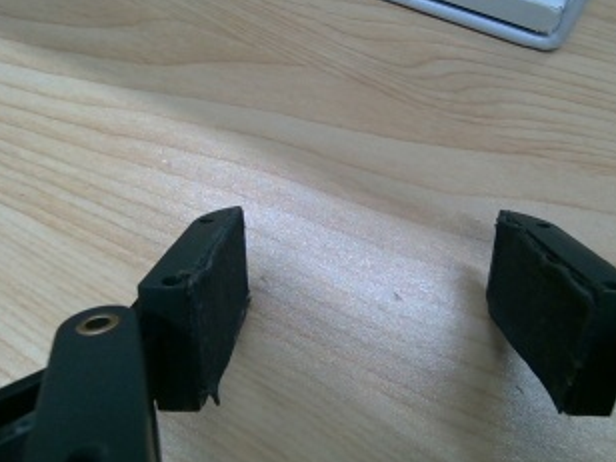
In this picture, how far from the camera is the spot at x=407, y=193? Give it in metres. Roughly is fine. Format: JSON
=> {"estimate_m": 0.12}
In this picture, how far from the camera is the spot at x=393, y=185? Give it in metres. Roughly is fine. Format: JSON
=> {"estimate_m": 0.12}
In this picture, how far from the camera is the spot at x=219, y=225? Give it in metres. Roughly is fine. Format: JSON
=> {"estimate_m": 0.08}
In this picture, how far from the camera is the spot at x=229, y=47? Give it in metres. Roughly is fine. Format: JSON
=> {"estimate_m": 0.15}
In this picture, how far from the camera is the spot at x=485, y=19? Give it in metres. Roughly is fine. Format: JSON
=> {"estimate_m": 0.15}
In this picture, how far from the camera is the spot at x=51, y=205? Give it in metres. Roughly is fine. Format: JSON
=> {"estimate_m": 0.12}
